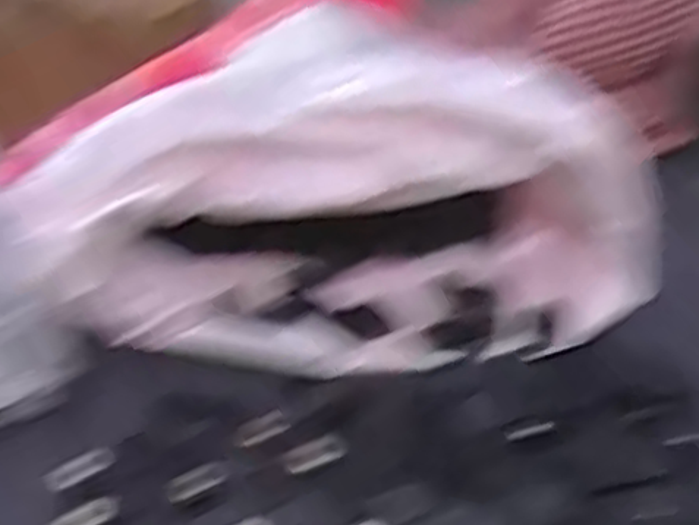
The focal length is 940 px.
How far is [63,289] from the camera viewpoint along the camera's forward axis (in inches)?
24.09

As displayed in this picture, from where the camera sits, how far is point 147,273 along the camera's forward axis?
2.149 feet

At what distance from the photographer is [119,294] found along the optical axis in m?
0.63

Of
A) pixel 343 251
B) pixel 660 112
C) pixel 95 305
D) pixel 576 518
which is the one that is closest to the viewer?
pixel 576 518

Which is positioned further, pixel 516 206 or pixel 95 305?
pixel 516 206

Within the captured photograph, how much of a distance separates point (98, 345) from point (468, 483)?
0.27m

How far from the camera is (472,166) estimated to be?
65.1cm

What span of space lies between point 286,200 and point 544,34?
1.438 ft

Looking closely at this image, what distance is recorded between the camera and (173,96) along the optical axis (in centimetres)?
65.0

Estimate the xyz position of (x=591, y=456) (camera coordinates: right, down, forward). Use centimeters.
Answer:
(15.9, 12.7, 60.4)

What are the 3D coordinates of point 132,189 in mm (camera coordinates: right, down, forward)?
(-135, -45, 597)

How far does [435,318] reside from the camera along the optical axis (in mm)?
729

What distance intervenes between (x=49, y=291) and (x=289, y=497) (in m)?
0.20

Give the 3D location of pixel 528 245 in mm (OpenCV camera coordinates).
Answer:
(154, -15, 803)

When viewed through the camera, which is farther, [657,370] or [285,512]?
[657,370]

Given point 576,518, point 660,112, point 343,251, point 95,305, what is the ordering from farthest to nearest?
point 660,112, point 343,251, point 95,305, point 576,518

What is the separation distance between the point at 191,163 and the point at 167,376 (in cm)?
15.2

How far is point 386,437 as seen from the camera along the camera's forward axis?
24.22 inches

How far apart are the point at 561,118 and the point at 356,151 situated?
6.11 inches

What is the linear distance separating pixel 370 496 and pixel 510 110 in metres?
0.28

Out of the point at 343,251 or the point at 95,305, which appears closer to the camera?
the point at 95,305

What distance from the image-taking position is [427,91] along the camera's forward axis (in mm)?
640

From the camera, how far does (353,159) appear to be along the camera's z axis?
62.9cm
